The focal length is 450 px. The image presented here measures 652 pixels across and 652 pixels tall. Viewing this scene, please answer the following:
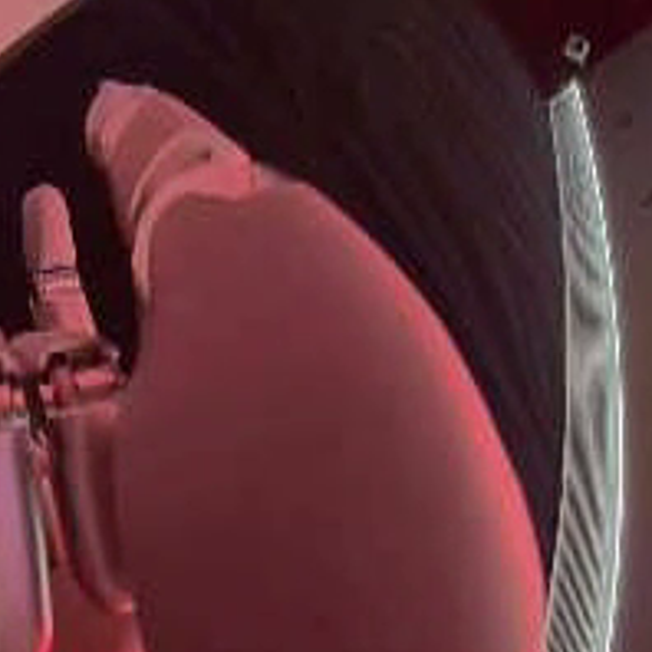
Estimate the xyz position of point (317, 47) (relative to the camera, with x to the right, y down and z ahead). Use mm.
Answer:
(6, -573, 1078)

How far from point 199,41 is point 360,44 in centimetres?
59.5

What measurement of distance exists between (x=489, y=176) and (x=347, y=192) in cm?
83.7

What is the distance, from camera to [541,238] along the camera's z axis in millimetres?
1848

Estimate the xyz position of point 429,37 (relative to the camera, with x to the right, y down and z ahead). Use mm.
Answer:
(447, -860, 1595)

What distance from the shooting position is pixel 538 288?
1.696 metres

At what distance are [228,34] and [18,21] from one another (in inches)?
29.55

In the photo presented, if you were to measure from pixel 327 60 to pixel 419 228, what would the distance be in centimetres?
42.6

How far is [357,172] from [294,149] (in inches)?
7.69

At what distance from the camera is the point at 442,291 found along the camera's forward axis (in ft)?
3.970

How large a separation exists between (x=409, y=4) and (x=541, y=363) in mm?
1154

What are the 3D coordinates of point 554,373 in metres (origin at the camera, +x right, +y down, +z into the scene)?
(0.883, 0.150, 1.646)

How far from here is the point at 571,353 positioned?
174.9cm

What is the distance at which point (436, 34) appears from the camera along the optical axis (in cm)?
164.5

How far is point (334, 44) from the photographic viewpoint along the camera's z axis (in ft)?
3.729

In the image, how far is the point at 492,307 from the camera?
1391 millimetres

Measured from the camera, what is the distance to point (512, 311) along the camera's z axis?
148.4cm

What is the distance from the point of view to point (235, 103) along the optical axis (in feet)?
2.743
